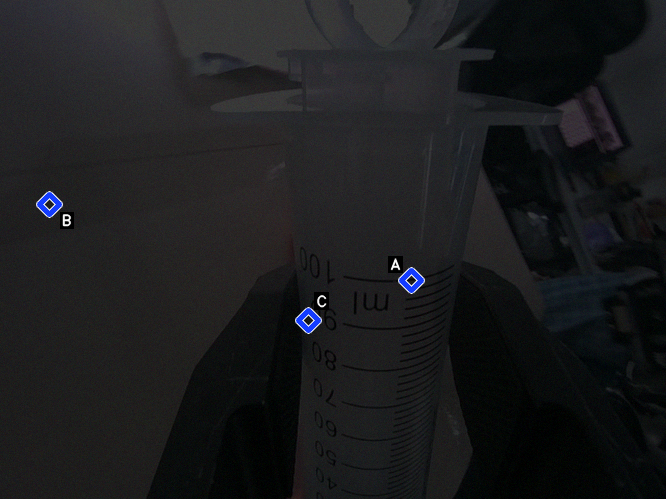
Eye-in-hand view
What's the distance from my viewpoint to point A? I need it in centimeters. 7.5 cm
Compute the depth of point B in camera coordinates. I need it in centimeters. 23.2 cm
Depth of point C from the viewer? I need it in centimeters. 8.5 cm
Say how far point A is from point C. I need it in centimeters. 2.4 cm
